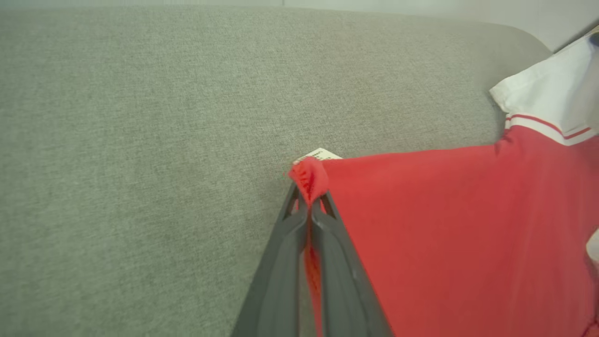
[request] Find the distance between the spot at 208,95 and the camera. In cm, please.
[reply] 15.1 centimetres
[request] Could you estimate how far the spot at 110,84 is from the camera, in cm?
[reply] 13.5 centimetres
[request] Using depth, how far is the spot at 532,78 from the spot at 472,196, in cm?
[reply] 18.5 centimetres
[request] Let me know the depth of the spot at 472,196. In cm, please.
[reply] 16.6 centimetres
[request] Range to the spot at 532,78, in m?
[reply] 0.231 metres
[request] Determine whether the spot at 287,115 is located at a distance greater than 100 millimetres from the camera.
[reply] yes
